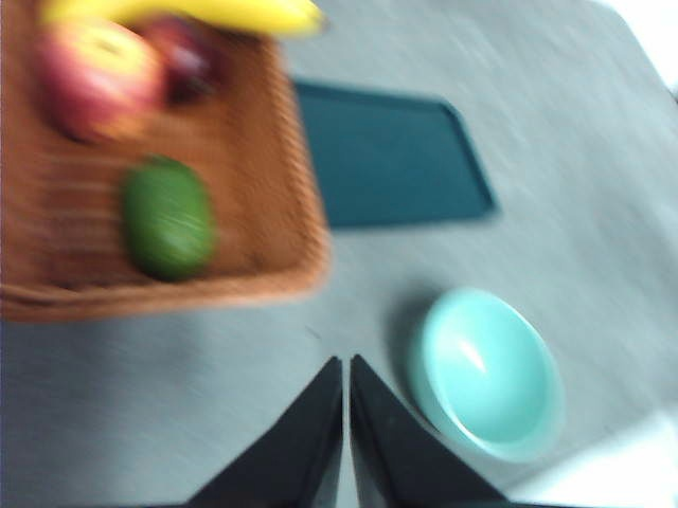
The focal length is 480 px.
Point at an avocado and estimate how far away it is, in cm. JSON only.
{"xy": [166, 218], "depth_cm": 27.7}
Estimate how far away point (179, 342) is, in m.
0.309
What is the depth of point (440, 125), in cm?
54.3
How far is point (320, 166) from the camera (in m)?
0.431
